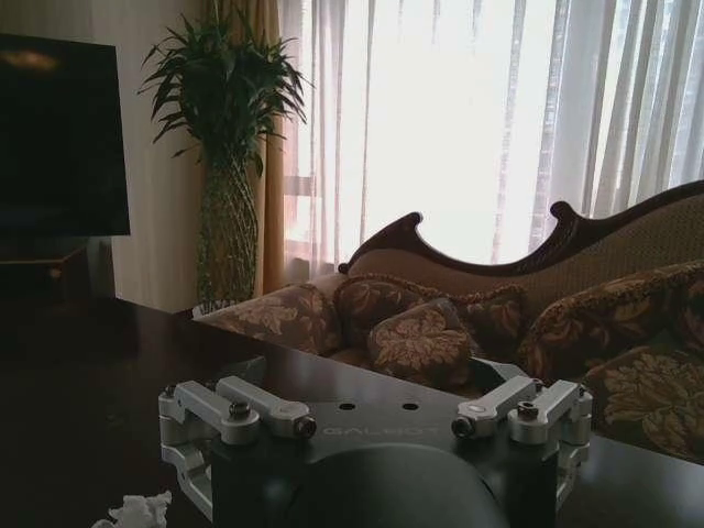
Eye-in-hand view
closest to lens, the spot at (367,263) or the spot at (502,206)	spot at (367,263)
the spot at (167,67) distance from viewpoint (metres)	1.91
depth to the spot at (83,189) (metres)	2.11
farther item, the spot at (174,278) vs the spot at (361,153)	spot at (174,278)
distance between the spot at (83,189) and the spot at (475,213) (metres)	1.97
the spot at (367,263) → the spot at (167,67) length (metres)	1.26
